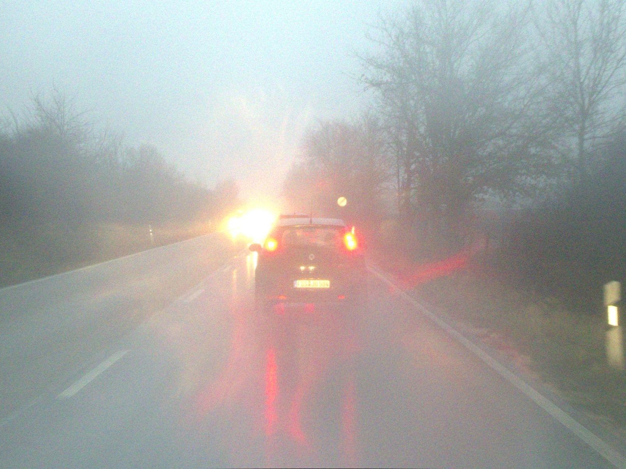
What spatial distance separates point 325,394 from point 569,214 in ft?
44.6

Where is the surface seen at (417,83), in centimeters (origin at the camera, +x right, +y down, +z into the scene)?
(380, -546, 4868)

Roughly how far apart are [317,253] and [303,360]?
1.48 metres

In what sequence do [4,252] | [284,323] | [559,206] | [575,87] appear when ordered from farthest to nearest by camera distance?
[4,252] > [575,87] > [559,206] > [284,323]

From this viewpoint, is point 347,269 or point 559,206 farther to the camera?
point 559,206

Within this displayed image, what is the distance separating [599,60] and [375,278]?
56.3 feet

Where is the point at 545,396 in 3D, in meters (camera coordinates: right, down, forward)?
(1.93, 1.34, 11.14)

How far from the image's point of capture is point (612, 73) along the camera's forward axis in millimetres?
33177

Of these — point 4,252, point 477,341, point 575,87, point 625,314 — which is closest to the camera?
point 625,314

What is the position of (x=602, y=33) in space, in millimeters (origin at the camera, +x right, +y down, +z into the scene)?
(7224, -4988, 33398)

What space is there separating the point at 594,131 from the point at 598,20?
2811 mm

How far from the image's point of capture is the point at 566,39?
33.9 metres

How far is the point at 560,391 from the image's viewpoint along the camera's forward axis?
11.6 metres

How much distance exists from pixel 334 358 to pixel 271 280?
4.57 ft

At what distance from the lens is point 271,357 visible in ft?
61.3

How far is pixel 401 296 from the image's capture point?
18.6 meters

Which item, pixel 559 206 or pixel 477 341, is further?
pixel 559 206

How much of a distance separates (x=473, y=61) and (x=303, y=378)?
3052cm

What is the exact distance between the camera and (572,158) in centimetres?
3397

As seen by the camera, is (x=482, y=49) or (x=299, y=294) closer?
(x=299, y=294)

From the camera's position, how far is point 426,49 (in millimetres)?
49083

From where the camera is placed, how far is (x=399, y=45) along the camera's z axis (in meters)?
48.9

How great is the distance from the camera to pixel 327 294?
61.1ft
